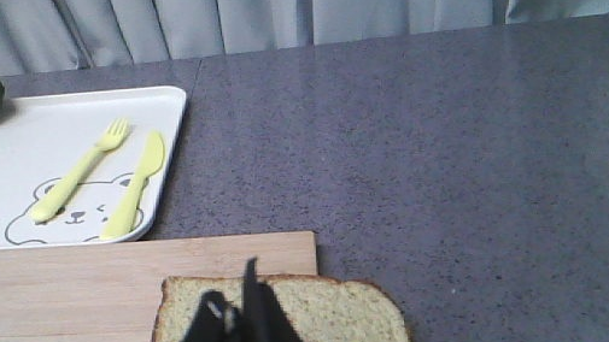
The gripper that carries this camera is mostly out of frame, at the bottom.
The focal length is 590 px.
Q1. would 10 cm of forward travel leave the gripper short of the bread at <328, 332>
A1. Yes.

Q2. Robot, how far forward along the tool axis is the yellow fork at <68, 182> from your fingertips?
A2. Looks like 0.387 m.

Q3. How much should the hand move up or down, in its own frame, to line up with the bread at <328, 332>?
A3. For the arm to point straight at the bread at <328, 332>, its up/down shift in the gripper frame is 0.124 m down.

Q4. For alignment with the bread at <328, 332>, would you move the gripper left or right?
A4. Right.

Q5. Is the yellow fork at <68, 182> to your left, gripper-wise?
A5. Yes.

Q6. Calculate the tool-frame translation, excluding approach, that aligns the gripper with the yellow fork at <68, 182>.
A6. Go 0.146 m to the left and 0.121 m down.

